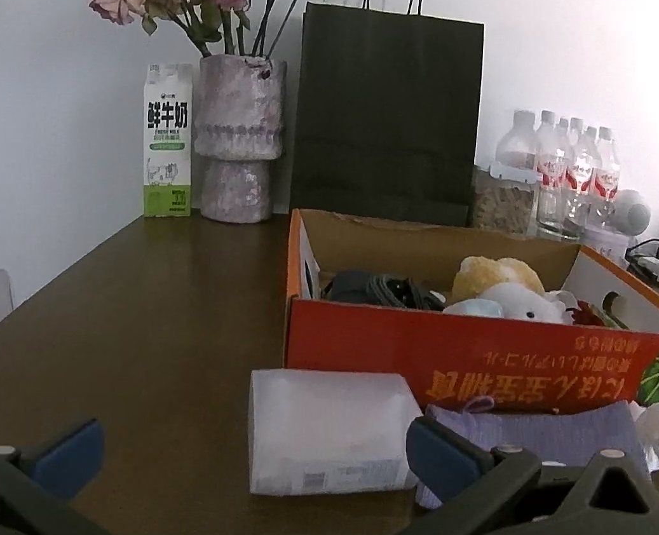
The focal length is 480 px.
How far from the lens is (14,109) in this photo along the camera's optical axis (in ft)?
2.326

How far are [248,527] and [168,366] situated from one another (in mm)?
151

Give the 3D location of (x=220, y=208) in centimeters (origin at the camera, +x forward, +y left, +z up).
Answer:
(67.7, 15.8, 8.8)

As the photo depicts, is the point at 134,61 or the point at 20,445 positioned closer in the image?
the point at 20,445

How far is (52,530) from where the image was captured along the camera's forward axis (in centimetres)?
5.4

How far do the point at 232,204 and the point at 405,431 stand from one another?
1.700ft

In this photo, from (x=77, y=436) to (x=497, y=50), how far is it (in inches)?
31.63

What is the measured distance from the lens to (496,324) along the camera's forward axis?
0.262 metres

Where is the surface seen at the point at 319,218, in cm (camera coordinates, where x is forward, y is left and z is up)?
(47.4, 1.0, 4.9)

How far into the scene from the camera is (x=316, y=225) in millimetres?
475

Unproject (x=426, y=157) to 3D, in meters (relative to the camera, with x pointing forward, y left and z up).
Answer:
(0.646, -0.138, 0.154)

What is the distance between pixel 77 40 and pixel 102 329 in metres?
0.614

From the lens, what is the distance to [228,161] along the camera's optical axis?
65.3cm

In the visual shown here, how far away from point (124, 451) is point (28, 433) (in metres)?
0.062

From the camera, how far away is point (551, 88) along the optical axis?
0.718 meters

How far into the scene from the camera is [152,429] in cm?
24.8

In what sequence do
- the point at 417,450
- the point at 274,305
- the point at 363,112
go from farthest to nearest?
the point at 363,112 > the point at 274,305 > the point at 417,450

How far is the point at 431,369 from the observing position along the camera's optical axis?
0.272 metres

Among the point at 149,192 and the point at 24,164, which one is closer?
the point at 149,192

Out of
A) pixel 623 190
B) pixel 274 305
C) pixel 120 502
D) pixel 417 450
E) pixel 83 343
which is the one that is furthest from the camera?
pixel 623 190

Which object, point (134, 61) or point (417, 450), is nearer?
point (417, 450)

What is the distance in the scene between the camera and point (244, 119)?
62.1 centimetres

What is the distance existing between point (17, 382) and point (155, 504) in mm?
149
